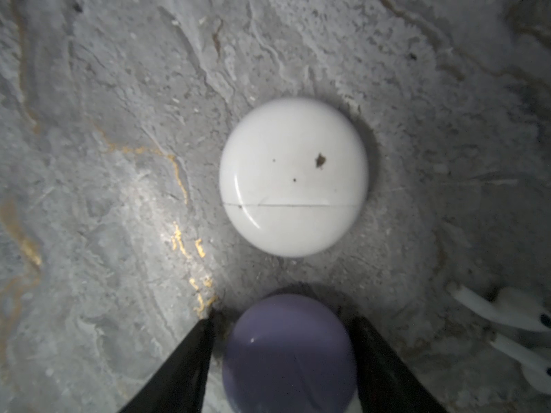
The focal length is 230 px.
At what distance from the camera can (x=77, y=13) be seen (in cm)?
8.4

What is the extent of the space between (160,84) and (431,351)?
0.149 meters

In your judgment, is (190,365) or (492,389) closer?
(190,365)

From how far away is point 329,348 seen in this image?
0.258 feet

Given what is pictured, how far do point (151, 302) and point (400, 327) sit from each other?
105 mm

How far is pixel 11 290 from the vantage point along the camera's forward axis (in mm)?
100

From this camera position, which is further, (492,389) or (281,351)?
(492,389)

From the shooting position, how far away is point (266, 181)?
0.070 m

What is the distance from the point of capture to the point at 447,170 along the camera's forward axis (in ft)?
0.287

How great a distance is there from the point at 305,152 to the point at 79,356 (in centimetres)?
12.4

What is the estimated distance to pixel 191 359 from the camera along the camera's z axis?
7.5cm

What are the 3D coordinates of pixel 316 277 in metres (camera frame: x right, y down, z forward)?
(0.017, 0.027, 0.095)

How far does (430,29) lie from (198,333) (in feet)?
0.437

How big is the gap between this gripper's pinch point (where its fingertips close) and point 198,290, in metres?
0.037

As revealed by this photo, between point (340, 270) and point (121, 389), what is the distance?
107mm

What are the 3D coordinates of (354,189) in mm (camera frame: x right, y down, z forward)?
(24, -5, 70)

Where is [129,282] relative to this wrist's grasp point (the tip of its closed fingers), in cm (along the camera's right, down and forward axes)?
(-6.2, -1.9, 0.2)

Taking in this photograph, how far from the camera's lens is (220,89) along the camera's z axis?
0.283 ft

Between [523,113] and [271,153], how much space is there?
0.322ft

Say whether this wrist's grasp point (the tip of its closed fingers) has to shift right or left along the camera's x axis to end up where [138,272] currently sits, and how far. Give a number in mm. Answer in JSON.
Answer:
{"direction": "left", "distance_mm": 57}

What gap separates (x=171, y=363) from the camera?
72 millimetres

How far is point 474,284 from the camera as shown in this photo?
0.093 m

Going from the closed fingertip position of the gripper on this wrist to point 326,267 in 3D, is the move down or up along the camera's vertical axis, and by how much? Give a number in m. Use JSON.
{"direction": "up", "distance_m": 0.025}

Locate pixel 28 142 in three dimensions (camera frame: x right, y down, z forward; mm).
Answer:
(-95, -23, 91)
